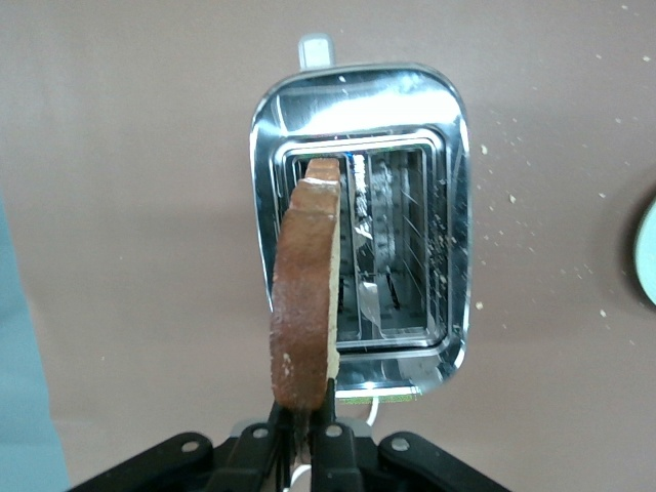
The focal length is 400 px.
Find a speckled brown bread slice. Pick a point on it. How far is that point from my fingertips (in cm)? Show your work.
Where the fingertips would meet: pixel (306, 400), depth ≈ 16.4 cm
Speckled brown bread slice: pixel (305, 297), depth ≈ 11.8 cm
Forward = object depth − fingertip depth = 11.8 − 16.4 = -4.6 cm
Right of the fingertips ≈ 0.3 cm
Down from the fingertips ≈ -4.8 cm
Total distance = √(forward² + right² + down²) = √((-4.6)² + 0.3² + (-4.8)²) = 6.7 cm
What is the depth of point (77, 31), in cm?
41.6
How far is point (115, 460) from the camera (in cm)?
56.7
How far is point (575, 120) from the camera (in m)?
0.422
